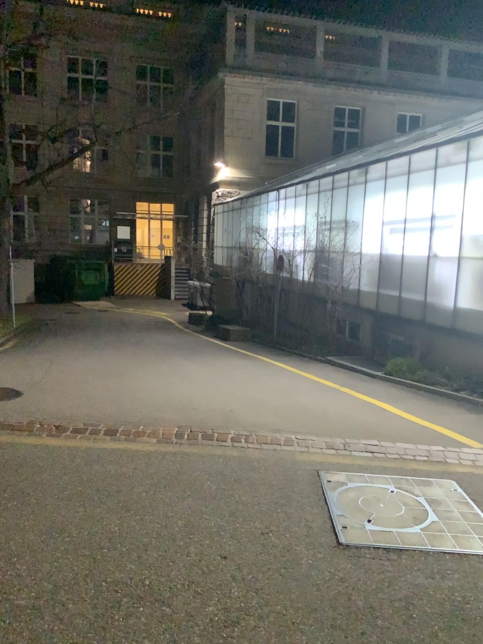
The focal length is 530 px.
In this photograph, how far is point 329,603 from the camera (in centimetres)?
265

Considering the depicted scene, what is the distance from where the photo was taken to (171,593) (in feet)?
8.70

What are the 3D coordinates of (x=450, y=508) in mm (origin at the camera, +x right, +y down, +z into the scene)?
(1467, 1351, 3734)

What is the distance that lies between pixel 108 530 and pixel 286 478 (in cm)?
147

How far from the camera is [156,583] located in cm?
272

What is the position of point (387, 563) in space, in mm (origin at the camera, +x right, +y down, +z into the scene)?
(830, 1404, 3016)

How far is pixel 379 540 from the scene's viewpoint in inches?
128

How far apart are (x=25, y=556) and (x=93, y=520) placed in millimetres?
485

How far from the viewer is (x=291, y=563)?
9.75 ft

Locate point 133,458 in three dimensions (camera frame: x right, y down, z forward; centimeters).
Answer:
(-87, 115, 432)

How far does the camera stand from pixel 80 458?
4238mm

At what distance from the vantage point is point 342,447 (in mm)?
4766

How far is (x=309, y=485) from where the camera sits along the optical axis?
4.00 metres

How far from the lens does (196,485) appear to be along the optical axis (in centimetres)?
390
